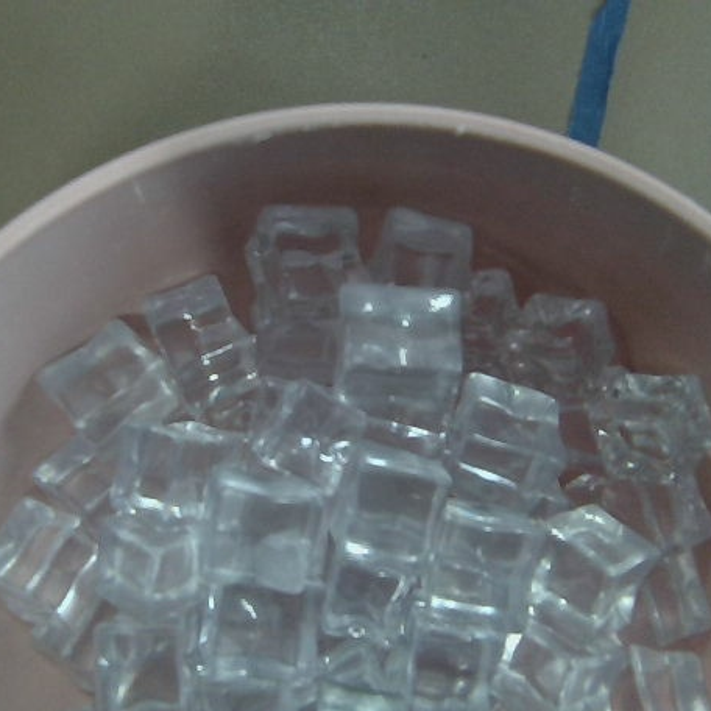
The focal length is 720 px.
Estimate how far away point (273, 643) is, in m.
0.164
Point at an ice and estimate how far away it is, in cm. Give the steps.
Location: (111, 381)
Endpoints: (69, 416), (158, 356)
Size in the image = √((158 - 69)² + (416 - 356)²) = 107 px
True size ≈ 2.5 cm
Depth = focal length × true size / size in the image = 720 × 2.5 / 107 = 16.8 cm
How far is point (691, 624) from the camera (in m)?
0.174
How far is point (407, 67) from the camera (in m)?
0.211
